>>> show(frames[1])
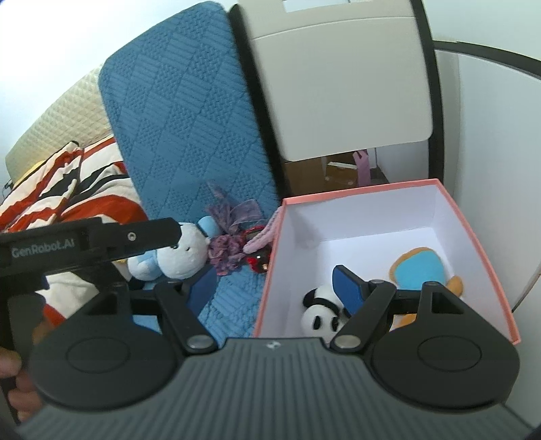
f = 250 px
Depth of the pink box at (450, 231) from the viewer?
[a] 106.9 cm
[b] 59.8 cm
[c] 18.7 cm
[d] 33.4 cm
[d]

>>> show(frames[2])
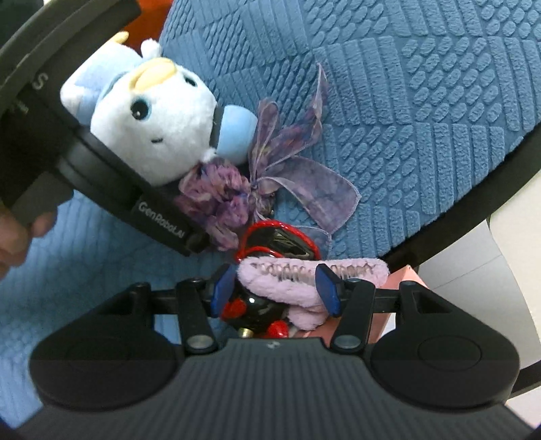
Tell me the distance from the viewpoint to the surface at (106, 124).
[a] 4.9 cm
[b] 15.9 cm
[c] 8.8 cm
[b]

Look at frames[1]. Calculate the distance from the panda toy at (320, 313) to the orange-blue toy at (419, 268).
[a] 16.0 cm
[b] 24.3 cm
[a]

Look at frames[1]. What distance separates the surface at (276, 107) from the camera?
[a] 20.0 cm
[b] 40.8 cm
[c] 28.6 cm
[b]

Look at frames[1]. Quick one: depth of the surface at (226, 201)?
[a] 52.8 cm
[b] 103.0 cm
[a]

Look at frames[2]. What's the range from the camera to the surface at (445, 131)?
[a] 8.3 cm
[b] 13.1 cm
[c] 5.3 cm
[b]

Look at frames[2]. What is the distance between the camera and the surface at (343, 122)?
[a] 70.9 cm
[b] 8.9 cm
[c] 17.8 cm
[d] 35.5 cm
[c]

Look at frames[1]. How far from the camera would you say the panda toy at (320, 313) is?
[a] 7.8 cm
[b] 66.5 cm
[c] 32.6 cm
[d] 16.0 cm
[c]

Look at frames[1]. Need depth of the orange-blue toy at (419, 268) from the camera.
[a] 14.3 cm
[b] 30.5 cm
[b]

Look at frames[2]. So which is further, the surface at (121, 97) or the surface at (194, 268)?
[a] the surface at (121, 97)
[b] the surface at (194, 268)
[b]

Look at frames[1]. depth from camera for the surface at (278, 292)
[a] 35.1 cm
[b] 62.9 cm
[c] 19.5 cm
[a]

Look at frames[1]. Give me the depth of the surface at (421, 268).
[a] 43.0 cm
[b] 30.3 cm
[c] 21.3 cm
[b]

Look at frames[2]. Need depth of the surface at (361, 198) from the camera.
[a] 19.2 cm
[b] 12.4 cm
[a]

